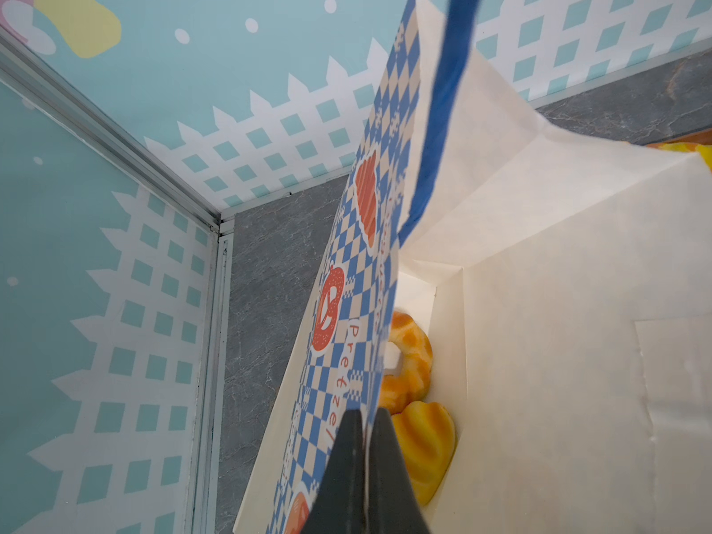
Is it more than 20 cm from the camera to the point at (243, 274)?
yep
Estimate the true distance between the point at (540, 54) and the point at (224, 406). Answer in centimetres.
64.9 cm
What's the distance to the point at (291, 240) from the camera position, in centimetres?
49.2 cm
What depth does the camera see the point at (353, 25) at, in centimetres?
36.2 cm
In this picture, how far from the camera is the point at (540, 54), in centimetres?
41.9 cm
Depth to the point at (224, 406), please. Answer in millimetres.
416 mm
